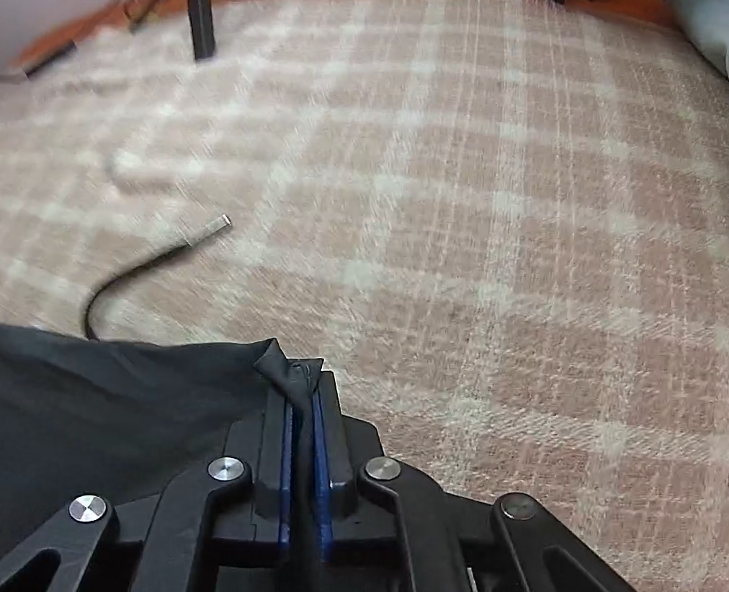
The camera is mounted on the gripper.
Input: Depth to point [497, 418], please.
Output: 127 millimeters
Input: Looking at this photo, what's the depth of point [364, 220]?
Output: 164 millimeters
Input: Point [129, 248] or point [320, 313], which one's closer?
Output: point [320, 313]
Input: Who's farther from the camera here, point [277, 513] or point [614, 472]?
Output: point [614, 472]
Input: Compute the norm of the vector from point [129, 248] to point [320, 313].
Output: 97 millimeters
